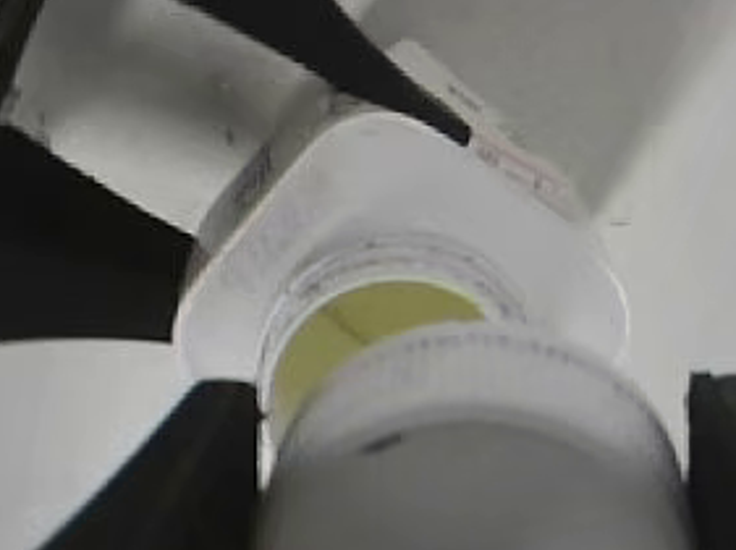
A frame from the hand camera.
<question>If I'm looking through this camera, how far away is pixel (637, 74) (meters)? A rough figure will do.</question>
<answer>0.27 m.</answer>
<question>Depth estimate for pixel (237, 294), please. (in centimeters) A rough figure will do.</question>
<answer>18 cm.</answer>
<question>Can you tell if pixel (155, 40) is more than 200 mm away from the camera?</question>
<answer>Yes.</answer>
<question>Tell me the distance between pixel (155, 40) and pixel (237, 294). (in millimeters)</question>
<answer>111 mm.</answer>
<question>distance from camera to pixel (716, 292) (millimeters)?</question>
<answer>279 mm.</answer>
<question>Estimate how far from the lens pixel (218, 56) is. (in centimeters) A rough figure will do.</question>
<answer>28 cm.</answer>
